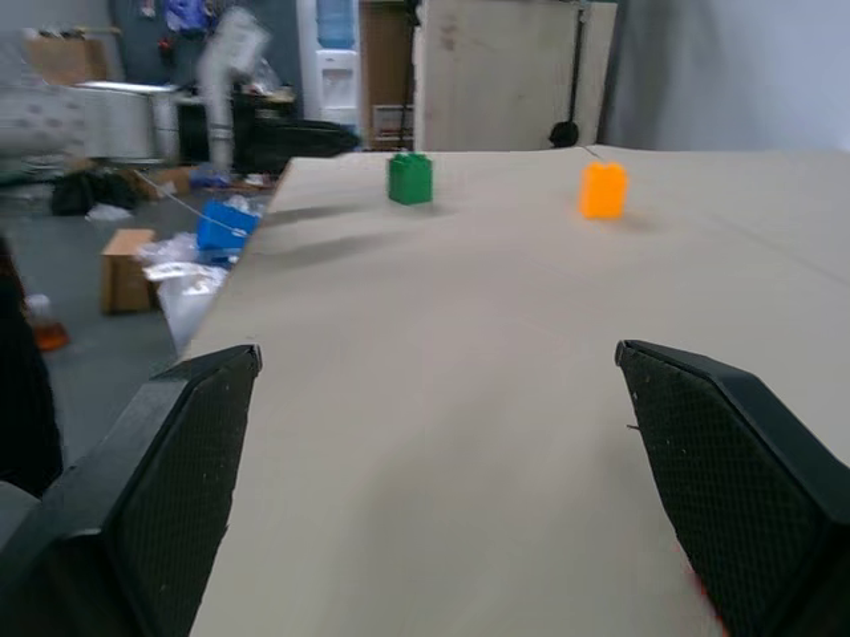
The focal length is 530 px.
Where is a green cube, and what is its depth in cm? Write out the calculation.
Location: (408, 169)
Edge pixels: (410, 153), (410, 203)
Size in pixels = 203 - 153 = 50 px
Real size: about 4.4 cm
Distance from the camera = focal length * real size / size in pixels = 530 * 4.4 / 50 = 46.6 cm
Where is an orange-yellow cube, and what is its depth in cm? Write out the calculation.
Location: (603, 179)
Edge pixels: (601, 218), (605, 165)
Size in pixels = sqrt((605 - 601)^2 + (218 - 165)^2) = 53 px
Real size: about 4.5 cm
Distance from the camera = focal length * real size / size in pixels = 530 * 4.5 / 53 = 45.0 cm
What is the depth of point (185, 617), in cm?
6.8
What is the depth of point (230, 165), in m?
0.397
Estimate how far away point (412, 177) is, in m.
0.466
